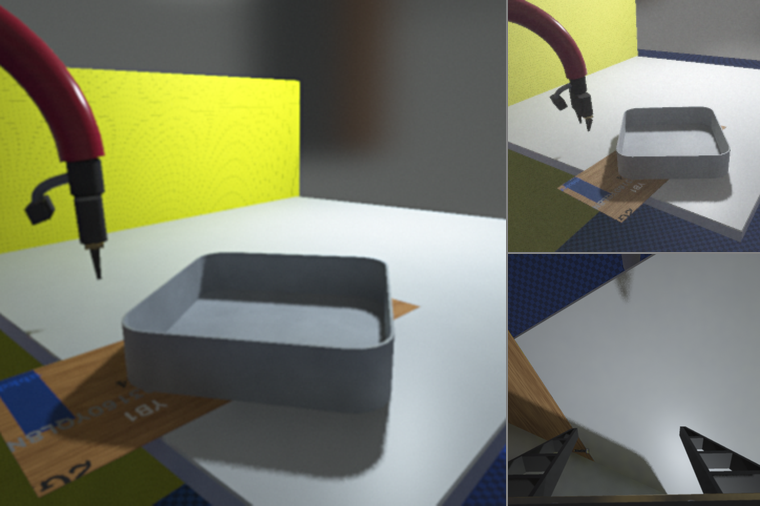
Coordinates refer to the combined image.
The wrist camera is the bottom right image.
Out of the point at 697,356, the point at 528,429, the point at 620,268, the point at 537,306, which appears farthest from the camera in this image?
the point at 537,306

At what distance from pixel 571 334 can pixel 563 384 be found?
50 mm

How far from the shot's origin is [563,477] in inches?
5.92

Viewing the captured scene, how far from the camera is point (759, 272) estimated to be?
0.416 feet

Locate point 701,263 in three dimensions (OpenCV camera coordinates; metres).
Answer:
(0.054, -0.093, 0.125)

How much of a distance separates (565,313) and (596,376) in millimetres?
61

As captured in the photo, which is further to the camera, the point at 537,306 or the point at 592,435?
the point at 537,306

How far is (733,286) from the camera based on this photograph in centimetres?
13.0

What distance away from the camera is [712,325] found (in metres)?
0.14

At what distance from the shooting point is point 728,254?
0.12m

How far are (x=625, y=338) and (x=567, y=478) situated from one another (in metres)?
0.14

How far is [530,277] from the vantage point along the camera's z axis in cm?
87.4

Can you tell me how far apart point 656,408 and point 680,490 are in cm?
12.2

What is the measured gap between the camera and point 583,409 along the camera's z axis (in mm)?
164

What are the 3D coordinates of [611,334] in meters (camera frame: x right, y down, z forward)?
(-0.020, -0.041, 0.141)

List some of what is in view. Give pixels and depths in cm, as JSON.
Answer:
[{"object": "bolt", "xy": [582, 450], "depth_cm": 17.5}]

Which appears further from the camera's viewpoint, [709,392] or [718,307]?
[709,392]

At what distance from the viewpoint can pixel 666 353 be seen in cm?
14.7
